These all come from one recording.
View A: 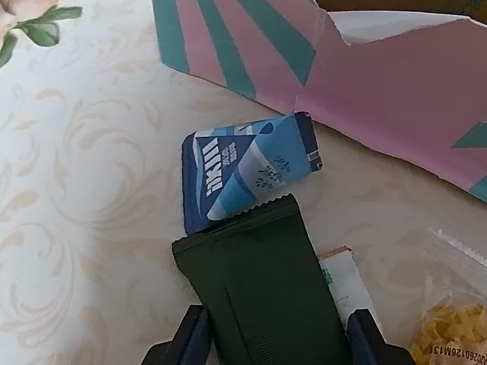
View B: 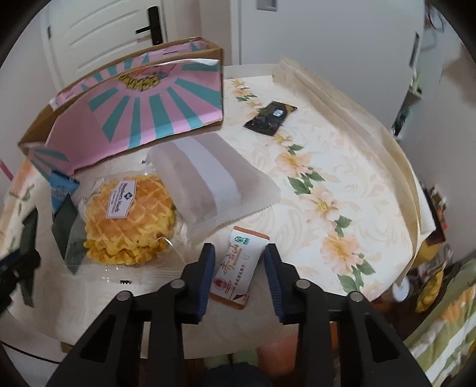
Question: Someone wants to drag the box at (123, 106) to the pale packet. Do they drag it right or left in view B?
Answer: right

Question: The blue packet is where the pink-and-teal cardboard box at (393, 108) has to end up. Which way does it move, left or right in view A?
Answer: left

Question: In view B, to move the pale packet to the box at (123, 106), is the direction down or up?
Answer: up

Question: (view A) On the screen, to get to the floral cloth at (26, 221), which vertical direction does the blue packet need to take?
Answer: down

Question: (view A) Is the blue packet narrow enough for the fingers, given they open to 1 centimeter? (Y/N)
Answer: N

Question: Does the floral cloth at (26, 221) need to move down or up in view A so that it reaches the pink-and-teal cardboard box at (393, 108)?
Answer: up

